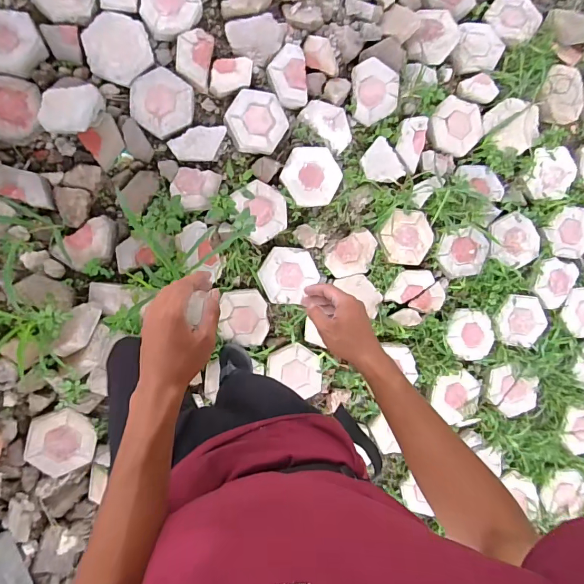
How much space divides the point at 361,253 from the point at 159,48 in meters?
0.988

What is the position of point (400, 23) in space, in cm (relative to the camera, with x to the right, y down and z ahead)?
(39.8, -97.9, 149.1)

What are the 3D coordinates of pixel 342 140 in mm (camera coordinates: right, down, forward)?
(181, -538, 1455)

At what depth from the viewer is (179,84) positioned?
1.353 m

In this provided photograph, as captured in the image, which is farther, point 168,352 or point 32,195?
point 32,195

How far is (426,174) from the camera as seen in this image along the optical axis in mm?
1492

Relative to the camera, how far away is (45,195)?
132.1 cm

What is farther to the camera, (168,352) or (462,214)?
(462,214)

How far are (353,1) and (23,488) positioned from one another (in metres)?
1.993

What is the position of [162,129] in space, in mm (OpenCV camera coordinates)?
(-435, -547, 1372)

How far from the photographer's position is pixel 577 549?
0.276 metres

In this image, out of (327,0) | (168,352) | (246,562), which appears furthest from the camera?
(327,0)

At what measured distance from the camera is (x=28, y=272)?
1.316 metres

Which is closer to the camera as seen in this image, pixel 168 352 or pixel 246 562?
pixel 246 562

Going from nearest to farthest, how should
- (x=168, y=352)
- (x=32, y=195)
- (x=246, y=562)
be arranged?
(x=246, y=562) → (x=168, y=352) → (x=32, y=195)

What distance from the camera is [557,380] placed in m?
1.625

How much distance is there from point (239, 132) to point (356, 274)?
0.641 metres

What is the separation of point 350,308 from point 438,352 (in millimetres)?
1104

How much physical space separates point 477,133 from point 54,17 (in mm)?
1502

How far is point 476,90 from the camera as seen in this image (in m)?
1.514

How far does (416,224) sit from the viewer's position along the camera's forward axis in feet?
4.845

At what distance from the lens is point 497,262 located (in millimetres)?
1528

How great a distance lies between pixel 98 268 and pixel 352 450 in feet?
3.657
